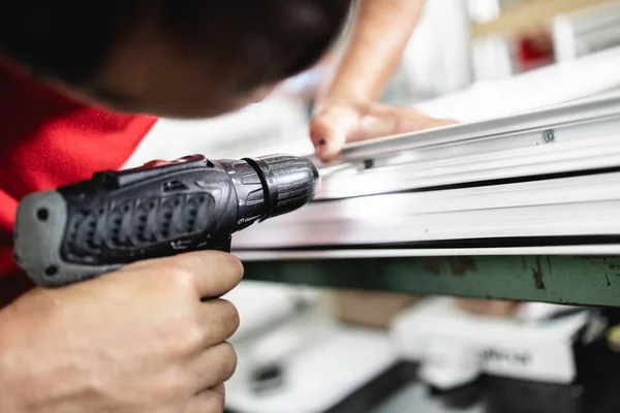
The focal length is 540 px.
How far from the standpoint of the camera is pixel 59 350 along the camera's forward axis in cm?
39

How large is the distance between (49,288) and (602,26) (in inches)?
58.5

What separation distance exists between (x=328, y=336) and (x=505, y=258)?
1074mm

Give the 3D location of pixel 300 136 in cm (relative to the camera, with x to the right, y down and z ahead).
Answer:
(-2, -13, 104)

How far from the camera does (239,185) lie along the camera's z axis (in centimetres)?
46

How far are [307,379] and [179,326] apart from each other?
95 cm

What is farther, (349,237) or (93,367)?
(349,237)

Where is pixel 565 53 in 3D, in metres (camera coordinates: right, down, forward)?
(0.59, -0.35, 1.24)

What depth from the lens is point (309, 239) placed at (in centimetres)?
62

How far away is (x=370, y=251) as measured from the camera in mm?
560

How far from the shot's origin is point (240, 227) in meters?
0.47

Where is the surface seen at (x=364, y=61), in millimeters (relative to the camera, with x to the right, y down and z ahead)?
(82, -220, 816)

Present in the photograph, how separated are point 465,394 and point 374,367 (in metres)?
0.26

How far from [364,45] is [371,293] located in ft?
2.56

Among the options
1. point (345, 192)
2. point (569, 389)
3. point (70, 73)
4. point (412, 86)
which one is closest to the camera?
point (70, 73)

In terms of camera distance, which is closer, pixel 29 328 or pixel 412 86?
pixel 29 328

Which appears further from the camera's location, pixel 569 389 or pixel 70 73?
pixel 569 389

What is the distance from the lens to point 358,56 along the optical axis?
0.82 m

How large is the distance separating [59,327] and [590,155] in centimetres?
41

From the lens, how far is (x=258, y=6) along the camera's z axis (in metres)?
0.26

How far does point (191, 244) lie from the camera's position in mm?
432

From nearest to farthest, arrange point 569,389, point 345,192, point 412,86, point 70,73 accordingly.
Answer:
point 70,73, point 345,192, point 569,389, point 412,86

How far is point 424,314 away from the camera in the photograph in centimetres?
119
